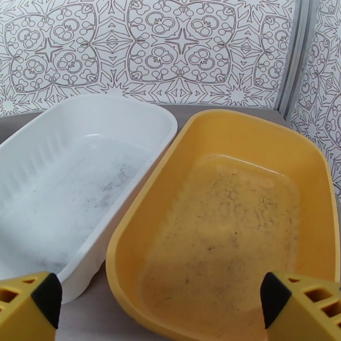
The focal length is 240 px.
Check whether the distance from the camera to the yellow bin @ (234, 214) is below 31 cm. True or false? True
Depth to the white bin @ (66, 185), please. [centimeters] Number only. 25
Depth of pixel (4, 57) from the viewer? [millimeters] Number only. 336
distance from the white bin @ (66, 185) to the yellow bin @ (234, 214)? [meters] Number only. 0.19
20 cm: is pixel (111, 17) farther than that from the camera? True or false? True
